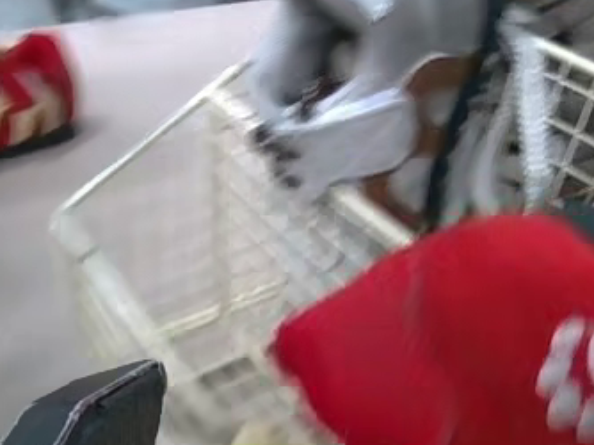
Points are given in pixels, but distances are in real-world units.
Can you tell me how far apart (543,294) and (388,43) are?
0.101 meters

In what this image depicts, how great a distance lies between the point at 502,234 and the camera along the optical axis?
116 mm

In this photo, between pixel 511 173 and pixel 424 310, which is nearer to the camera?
pixel 424 310

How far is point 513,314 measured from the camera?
0.109 meters

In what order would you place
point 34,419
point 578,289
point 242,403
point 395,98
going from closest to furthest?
point 34,419, point 578,289, point 395,98, point 242,403

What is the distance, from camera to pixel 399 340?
11.4 cm

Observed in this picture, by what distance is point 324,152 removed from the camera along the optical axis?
7.97 inches

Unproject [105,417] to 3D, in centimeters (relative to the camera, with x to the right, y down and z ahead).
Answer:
(-2.2, 2.3, 8.1)

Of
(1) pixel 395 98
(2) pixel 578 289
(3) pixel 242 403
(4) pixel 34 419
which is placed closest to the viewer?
(4) pixel 34 419

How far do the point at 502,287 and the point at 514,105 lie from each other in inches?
4.70

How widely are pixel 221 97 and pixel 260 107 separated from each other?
0.042m

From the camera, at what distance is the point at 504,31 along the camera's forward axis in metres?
0.206

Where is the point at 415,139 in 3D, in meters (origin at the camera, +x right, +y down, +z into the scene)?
(0.035, -0.024, 0.206)

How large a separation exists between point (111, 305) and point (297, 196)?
0.067 m

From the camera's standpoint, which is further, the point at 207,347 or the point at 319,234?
the point at 207,347

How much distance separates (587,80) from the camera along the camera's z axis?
0.215m

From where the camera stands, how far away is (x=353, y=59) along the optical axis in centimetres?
20.0

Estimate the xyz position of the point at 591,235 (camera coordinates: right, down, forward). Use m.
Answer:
(0.056, 0.002, 0.129)

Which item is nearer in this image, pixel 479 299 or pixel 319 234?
pixel 479 299

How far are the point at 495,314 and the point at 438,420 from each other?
0.78 inches

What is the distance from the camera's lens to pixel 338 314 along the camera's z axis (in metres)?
0.118

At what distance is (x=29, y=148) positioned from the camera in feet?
1.552
